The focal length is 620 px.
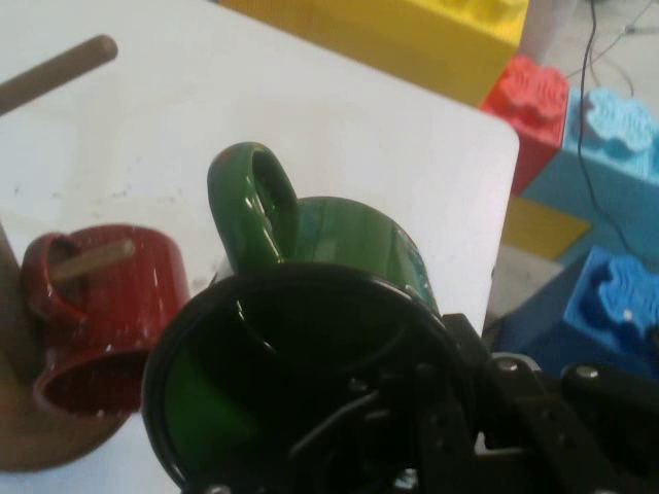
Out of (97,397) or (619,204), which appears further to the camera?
(619,204)

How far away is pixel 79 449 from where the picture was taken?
41.5cm

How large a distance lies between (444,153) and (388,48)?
0.405m

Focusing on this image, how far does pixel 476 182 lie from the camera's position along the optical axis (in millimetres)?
614

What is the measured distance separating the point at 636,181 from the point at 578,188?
92 millimetres

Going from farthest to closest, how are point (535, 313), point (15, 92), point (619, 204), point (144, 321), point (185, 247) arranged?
point (619, 204) → point (535, 313) → point (185, 247) → point (144, 321) → point (15, 92)

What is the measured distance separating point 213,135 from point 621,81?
160.0 centimetres

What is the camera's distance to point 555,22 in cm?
103.0

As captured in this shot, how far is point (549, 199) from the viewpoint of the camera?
112.4 centimetres

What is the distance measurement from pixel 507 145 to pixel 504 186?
5.5 cm

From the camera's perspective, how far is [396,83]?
2.153ft

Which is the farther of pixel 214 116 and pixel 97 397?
pixel 214 116

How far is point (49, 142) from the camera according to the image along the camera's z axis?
532 mm

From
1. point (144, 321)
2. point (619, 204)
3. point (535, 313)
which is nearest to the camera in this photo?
point (144, 321)

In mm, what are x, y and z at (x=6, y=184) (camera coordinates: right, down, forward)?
(-260, -49, 505)

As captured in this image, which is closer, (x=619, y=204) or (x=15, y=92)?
(x=15, y=92)

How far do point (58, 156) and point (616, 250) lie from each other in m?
0.988

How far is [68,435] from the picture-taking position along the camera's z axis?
0.414 meters

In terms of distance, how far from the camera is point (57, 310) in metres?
0.325

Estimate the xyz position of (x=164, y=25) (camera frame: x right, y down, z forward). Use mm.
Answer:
(-165, -220, 625)

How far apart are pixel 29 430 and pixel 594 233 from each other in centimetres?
101.6

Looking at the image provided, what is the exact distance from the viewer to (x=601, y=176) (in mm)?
1050

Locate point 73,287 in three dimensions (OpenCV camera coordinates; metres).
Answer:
(-0.139, 0.022, 0.339)
